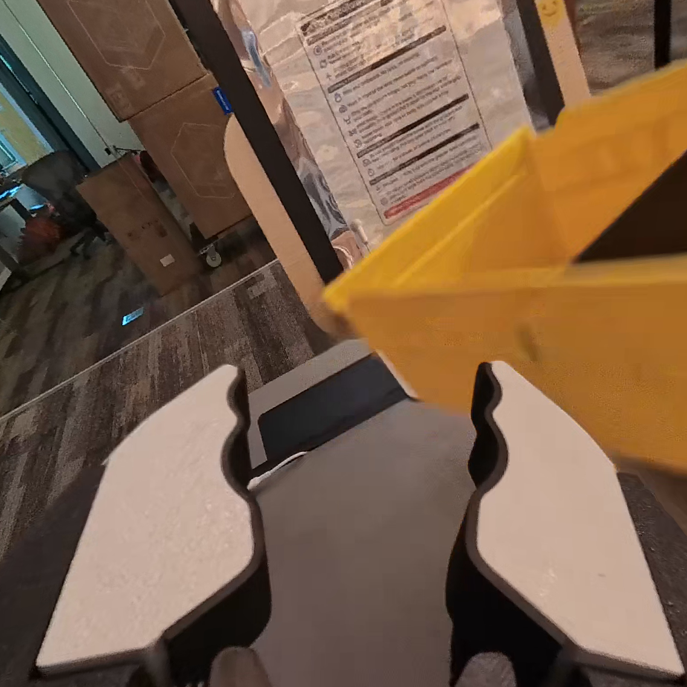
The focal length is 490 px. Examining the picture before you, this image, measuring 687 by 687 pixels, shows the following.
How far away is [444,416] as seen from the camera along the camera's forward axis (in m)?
0.539

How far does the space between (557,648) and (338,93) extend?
1.563 ft

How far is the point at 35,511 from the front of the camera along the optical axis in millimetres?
2054

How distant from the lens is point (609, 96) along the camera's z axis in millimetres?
317

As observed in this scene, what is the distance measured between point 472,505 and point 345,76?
45.6 cm

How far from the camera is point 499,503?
0.258ft

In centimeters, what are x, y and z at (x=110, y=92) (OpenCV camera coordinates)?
(-115.9, -123.6, 271.4)

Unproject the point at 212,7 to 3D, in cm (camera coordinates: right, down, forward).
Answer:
(-10.1, -26.3, 43.3)

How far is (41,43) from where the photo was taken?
5.208 metres

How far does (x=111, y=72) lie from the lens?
2.684 m

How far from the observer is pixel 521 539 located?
7.2 centimetres

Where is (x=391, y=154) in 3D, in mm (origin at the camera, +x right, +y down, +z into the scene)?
(48, -170, 476)

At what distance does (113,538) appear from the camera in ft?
0.243

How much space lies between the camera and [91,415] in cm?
251.9
